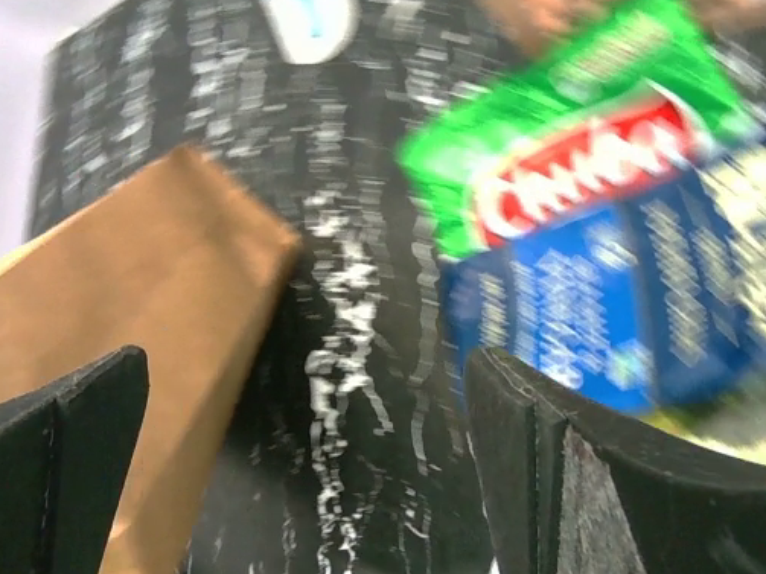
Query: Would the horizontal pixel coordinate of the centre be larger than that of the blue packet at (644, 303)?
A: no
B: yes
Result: A
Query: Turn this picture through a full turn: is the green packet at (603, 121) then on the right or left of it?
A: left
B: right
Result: B
